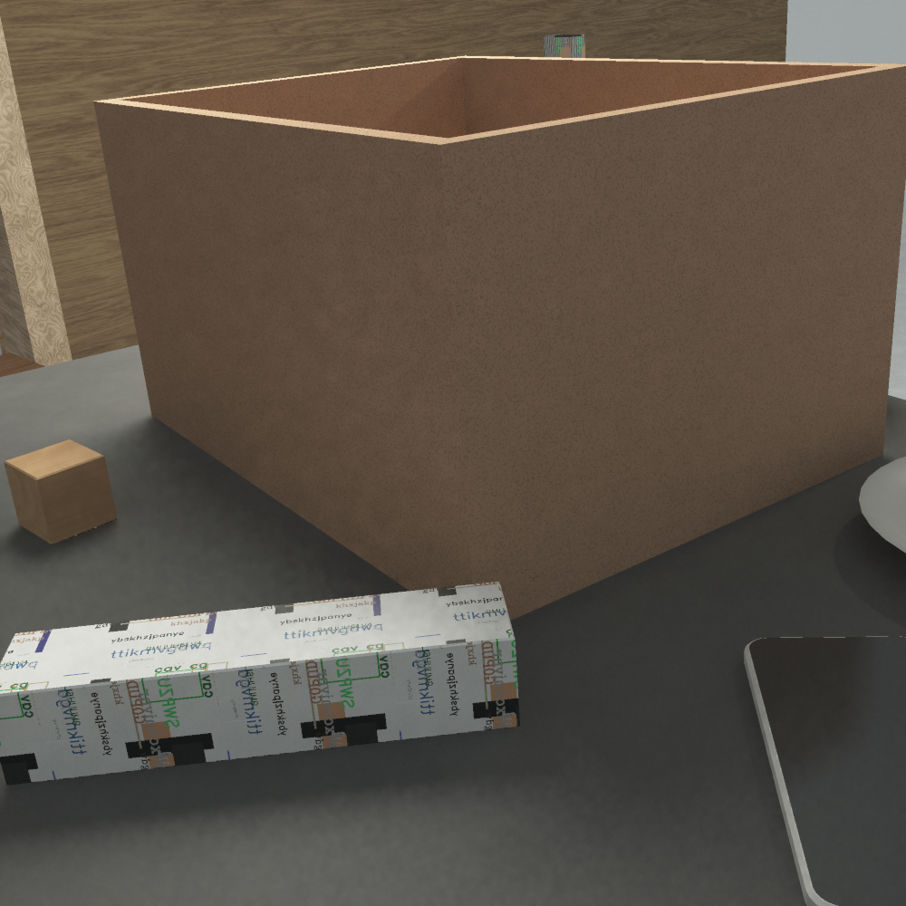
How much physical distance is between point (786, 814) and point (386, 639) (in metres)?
0.160

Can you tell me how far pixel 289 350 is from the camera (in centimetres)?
60.2

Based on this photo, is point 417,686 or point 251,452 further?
point 251,452

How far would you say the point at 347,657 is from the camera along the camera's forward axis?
17.21 inches

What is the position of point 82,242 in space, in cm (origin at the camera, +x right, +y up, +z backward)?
(-100.4, 57.1, -308.7)

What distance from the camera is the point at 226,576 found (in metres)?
0.592

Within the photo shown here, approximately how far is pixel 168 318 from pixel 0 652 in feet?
0.905

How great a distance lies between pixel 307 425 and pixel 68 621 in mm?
156

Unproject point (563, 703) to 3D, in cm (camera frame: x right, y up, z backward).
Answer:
(4.5, -10.3, -47.0)

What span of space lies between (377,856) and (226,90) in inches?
22.16

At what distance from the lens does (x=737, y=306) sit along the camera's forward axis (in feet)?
1.845

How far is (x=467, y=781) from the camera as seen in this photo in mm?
429

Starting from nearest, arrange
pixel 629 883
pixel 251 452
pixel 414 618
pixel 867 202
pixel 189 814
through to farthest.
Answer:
pixel 629 883 → pixel 189 814 → pixel 414 618 → pixel 867 202 → pixel 251 452

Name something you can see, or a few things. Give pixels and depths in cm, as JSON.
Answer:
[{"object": "box", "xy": [256, 682], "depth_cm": 43.7}]

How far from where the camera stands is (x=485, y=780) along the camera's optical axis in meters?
0.428

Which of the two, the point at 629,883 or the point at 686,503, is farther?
the point at 686,503

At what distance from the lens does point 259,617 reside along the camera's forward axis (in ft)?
1.537

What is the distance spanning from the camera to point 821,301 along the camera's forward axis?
0.600m
